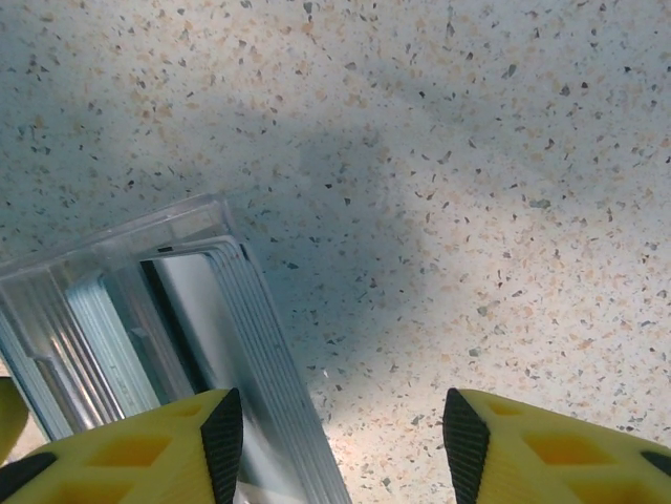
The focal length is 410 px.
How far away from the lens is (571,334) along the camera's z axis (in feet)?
0.519

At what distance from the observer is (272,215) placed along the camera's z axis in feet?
0.487

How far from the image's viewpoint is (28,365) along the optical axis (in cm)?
12.5

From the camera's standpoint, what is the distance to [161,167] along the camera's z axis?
5.70 inches

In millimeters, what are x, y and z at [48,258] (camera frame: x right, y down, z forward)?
(-108, 1, 152)

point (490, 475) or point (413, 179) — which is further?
point (413, 179)

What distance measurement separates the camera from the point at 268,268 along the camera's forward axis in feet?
0.501

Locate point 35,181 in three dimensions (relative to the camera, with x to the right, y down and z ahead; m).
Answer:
(-0.109, -0.027, 0.146)

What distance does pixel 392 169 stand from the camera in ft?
0.474

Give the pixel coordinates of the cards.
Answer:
(193,305)

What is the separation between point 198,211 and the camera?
148 mm

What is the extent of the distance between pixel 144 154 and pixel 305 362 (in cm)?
9.7

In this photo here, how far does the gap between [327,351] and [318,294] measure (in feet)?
0.077

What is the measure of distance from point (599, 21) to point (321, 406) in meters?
0.169

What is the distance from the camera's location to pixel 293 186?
146 millimetres

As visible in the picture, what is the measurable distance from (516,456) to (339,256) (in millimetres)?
99

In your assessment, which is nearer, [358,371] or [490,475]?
[490,475]
